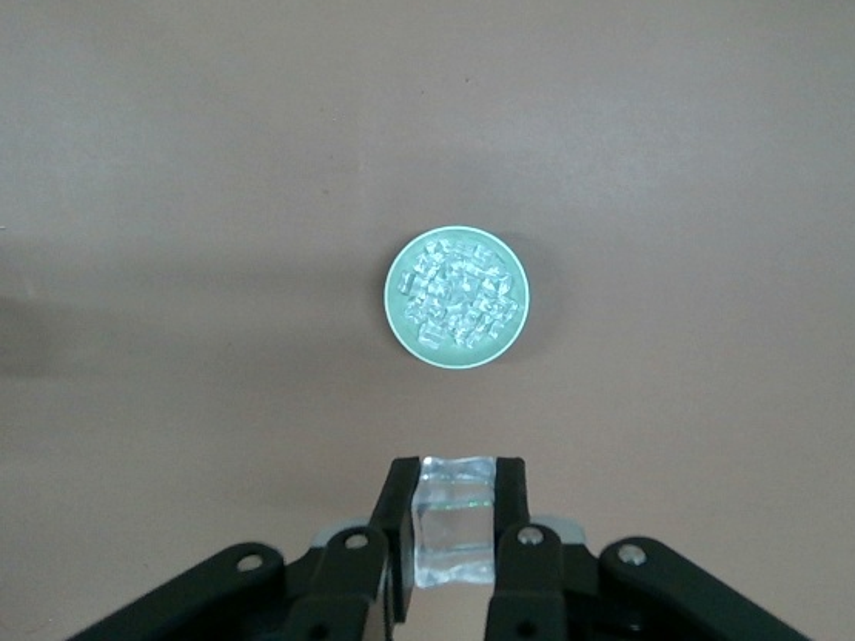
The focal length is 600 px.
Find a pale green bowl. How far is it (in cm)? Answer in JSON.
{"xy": [395, 299], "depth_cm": 57.0}
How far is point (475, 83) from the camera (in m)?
0.58
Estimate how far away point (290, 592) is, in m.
0.11
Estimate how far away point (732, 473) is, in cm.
63.9
